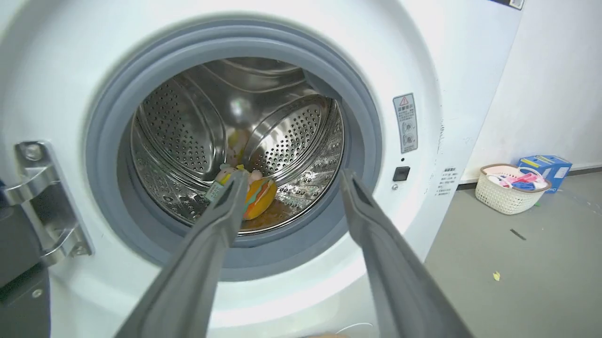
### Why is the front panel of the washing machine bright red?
The front panel of the washing machine is white, not red.

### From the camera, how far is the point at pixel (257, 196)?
about 57 centimeters

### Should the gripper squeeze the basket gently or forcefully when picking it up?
Gently

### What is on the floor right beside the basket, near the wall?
a blue box

